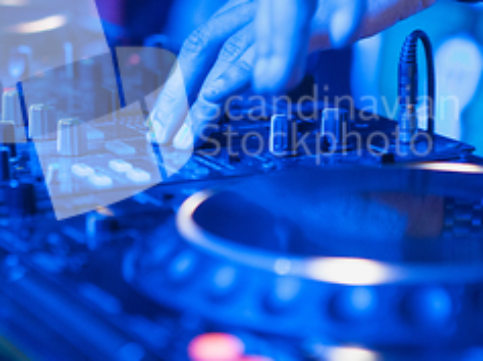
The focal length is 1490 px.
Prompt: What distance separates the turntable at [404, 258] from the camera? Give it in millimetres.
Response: 561 millimeters.

